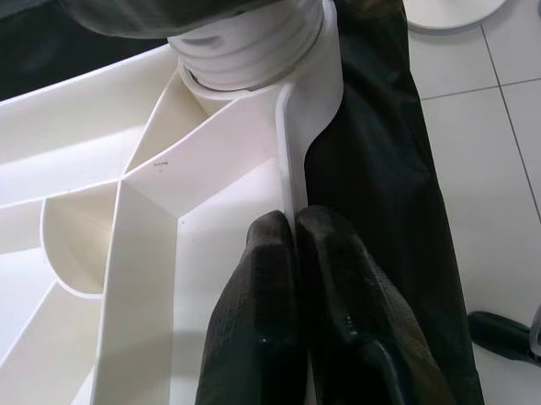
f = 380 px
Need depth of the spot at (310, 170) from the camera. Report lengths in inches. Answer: About 5.2 in from the camera.
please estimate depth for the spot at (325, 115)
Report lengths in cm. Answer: I'd say 13.1 cm.
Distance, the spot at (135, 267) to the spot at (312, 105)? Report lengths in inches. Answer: Around 3.1 in.
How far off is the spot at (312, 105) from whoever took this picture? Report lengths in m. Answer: The spot at (312, 105) sits about 0.125 m away.
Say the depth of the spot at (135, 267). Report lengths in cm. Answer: I'd say 12.2 cm.
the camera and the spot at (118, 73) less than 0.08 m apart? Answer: no
